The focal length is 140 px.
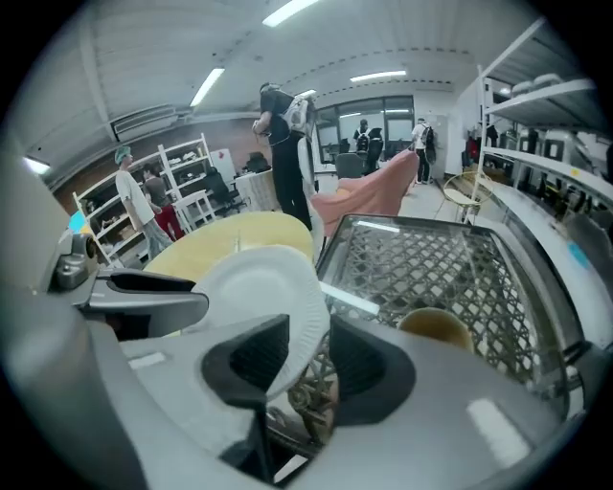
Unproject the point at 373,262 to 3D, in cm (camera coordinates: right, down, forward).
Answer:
(15.7, 4.9, 33.6)

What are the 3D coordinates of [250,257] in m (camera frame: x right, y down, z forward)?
(-0.067, 0.017, 0.156)

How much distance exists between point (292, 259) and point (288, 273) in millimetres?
14

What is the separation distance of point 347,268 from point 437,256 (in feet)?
0.828

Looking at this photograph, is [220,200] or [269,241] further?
[220,200]

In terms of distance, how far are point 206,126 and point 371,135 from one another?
154.09 inches

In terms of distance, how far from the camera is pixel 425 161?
2586 mm

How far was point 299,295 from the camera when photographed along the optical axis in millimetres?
120

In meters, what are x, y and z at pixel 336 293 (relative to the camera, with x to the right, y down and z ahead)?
(0.056, 0.105, 0.286)

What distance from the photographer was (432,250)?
326 millimetres

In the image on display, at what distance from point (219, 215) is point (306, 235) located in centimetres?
352.0

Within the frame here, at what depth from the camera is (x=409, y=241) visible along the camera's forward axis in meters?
0.371

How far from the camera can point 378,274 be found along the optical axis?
0.305 meters

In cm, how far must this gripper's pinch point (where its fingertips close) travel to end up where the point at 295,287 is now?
2.4

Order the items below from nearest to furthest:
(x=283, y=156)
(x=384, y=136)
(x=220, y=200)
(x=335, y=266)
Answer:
(x=335, y=266) → (x=283, y=156) → (x=220, y=200) → (x=384, y=136)

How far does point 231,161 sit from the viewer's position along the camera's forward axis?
10.110 ft

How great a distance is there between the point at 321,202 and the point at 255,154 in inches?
87.89

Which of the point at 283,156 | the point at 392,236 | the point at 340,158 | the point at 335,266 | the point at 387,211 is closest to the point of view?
the point at 335,266

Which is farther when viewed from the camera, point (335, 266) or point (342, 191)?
point (342, 191)

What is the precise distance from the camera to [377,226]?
1.501 feet

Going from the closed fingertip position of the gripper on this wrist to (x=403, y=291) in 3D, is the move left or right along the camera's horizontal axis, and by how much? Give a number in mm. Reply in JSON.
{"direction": "right", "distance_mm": 201}

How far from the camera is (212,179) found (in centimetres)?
270.3

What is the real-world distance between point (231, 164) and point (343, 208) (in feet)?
11.776

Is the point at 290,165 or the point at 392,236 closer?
the point at 392,236

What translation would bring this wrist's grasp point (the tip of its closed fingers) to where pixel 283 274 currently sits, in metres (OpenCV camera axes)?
(-0.019, -0.022, 0.032)

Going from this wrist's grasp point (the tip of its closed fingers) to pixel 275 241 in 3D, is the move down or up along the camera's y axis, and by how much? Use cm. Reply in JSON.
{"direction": "up", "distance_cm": 5.7}

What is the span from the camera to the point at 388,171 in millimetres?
644
